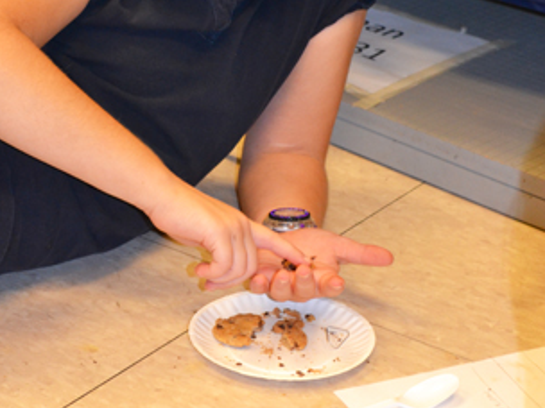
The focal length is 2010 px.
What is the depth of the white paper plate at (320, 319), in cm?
164.2
